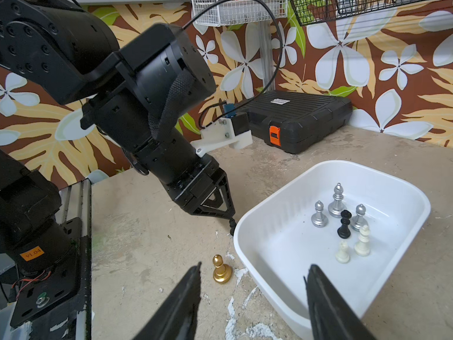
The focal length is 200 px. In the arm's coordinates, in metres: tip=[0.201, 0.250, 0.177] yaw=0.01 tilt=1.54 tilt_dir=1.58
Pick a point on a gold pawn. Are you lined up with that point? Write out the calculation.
Gold pawn: pixel (221, 269)
Where the gripper would land if lowered straight down: below the picture
Error right in the picture ≈ -0.066 m
Error up in the picture ≈ 0.113 m
Picture right, in the arm's axes = (cos(yaw), sin(yaw)) = (cos(0.01), sin(0.01)) = (1.000, 0.010)
Picture up, in the arm's axes = (-sin(yaw), cos(yaw)) = (-0.010, 1.000)
Move = error right · picture right + error up · picture up = -0.066 · (1.000, 0.010) + 0.113 · (-0.010, 1.000) = (-0.067, 0.112) m
Goal = tip + move = (0.201, 0.250) + (-0.067, 0.112) = (0.134, 0.362) m
Distance to move = √((-0.067)² + 0.112²) = 0.131 m
Lined up (within 0.02 m)? 0.131 ≥ 0.02, so no
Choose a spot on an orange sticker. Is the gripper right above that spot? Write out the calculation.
Orange sticker: pixel (31, 252)
Where the gripper would land if lowered straight down: below the picture
Error right in the picture ≈ -0.356 m
Error up in the picture ≈ 0.142 m
Picture right, in the arm's axes = (cos(yaw), sin(yaw)) = (cos(0.01), sin(0.01)) = (1.000, 0.010)
Picture up, in the arm's axes = (-sin(yaw), cos(yaw)) = (-0.010, 1.000)
Move = error right · picture right + error up · picture up = -0.356 · (1.000, 0.010) + 0.142 · (-0.010, 1.000) = (-0.357, 0.138) m
Goal = tip + move = (0.201, 0.250) + (-0.357, 0.138) = (-0.156, 0.388) m
Distance to move = √((-0.357)² + 0.138²) = 0.383 m
Lined up (within 0.02 m)? 0.383 ≥ 0.02, so no
